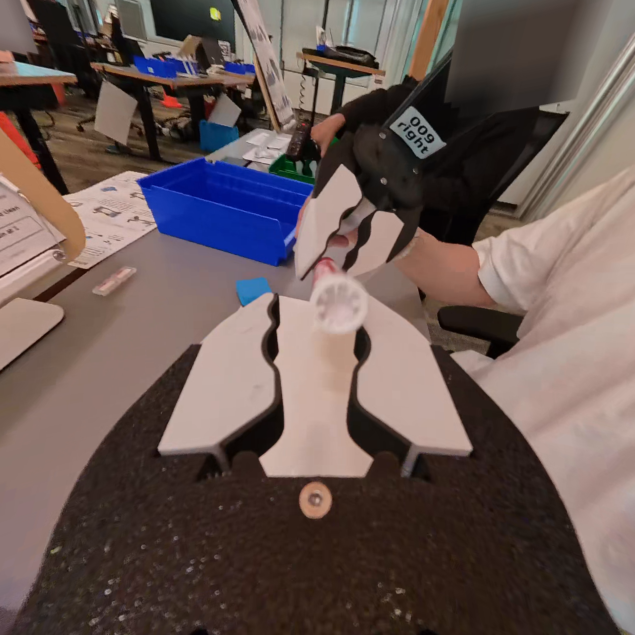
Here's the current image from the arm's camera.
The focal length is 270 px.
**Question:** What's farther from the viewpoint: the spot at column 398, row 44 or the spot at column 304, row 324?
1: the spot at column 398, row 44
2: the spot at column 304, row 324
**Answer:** 1

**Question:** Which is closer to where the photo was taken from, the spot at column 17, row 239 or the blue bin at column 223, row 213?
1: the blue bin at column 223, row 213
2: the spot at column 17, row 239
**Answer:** 2

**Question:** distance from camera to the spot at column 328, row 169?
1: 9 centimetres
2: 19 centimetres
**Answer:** 2

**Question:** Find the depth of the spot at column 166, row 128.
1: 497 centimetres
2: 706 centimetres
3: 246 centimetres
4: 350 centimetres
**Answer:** 4

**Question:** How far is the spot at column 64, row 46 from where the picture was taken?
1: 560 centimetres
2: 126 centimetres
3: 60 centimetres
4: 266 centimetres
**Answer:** 4

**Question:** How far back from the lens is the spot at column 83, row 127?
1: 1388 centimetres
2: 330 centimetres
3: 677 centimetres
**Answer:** 2

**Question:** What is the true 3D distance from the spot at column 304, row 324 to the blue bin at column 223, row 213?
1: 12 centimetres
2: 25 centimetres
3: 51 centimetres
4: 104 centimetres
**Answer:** 2

